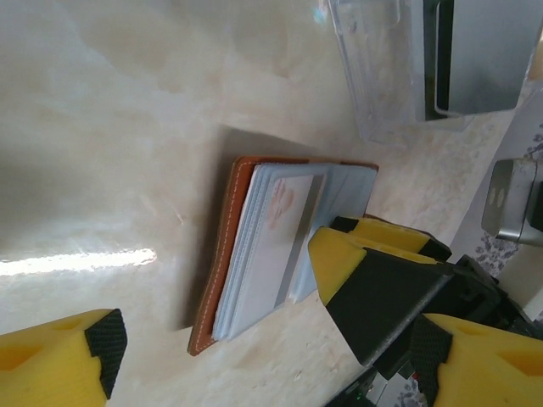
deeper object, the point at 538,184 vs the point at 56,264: the point at 538,184
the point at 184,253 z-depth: 0.152 m
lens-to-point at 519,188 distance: 0.157 m
